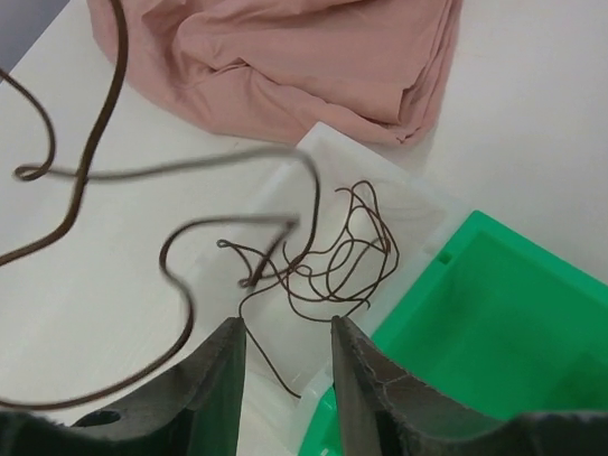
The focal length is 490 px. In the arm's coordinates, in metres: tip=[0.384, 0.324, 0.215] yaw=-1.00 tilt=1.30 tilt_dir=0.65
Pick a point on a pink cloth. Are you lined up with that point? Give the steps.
Pink cloth: at (262, 67)
Where the gripper would land, going straight down: (367, 406)
Error right in the picture ≈ -0.069 m
Error up in the picture ≈ 0.282 m
Picture right, in the arm's axes = (cos(yaw), sin(yaw)) = (cos(-1.00), sin(-1.00)) = (0.540, -0.841)
Picture up, in the arm's axes = (-sin(yaw), cos(yaw)) = (0.841, 0.540)
Move = error right × picture right + error up × picture up = -0.069 × (0.540, -0.841) + 0.282 × (0.841, 0.540) = (0.200, 0.210) m
Goal = tip + move = (0.384, 0.324) + (0.200, 0.210) = (0.584, 0.534) m
Length of the move = √(0.200² + 0.210²) = 0.290 m
Lined up (within 0.02 m)? 0.290 ≥ 0.02, so no
